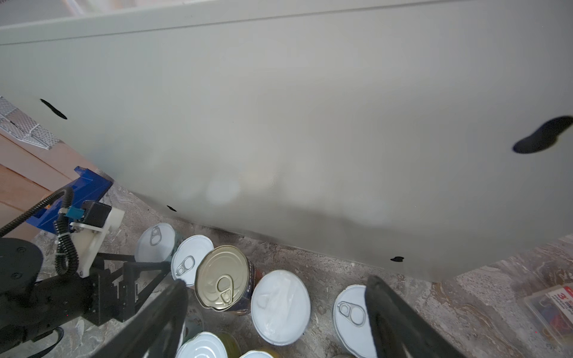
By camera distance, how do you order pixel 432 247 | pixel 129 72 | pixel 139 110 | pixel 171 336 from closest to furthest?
pixel 171 336 < pixel 129 72 < pixel 139 110 < pixel 432 247

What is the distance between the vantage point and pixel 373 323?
0.290 ft

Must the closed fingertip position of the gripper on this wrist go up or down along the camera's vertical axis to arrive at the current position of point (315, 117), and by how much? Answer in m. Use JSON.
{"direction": "up", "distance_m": 0.085}

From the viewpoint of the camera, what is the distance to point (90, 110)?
8.12 inches

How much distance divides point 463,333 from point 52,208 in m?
0.776

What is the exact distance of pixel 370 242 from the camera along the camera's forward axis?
257 millimetres

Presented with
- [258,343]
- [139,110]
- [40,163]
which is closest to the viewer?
[139,110]

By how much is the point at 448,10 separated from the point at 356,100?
0.151 ft

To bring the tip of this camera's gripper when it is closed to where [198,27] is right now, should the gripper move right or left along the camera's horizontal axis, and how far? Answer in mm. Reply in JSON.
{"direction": "left", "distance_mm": 38}

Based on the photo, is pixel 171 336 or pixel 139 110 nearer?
pixel 171 336

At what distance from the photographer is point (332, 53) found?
0.318 ft

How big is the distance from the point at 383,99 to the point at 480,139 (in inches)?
2.25

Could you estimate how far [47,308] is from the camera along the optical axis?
225 millimetres

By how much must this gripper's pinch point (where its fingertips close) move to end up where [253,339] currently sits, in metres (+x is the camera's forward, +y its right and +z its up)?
(0.210, -0.027, -0.184)

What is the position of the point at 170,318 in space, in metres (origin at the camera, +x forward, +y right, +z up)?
(0.078, -0.040, -0.053)

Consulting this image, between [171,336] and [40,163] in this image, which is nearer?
[171,336]

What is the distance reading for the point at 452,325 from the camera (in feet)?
0.904

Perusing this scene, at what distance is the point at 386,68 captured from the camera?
96 millimetres

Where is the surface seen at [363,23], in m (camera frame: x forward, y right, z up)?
(0.085, 0.039, 0.060)

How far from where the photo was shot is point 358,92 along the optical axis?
4.26 inches

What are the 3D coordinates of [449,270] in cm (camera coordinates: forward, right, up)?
(25.3, 22.5, -11.4)

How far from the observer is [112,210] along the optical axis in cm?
29.8

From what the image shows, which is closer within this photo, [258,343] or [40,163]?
[258,343]

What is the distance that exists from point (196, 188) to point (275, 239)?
6.67 inches

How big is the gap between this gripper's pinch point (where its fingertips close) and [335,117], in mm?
98

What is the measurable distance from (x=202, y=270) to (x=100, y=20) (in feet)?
0.840

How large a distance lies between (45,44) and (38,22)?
17 mm
